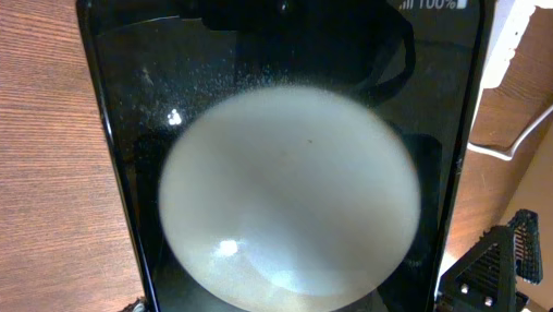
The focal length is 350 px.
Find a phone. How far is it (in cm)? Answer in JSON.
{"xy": [182, 52], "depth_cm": 6.8}
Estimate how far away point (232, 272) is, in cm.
8.6
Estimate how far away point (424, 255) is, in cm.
8.7
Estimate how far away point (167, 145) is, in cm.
7.4
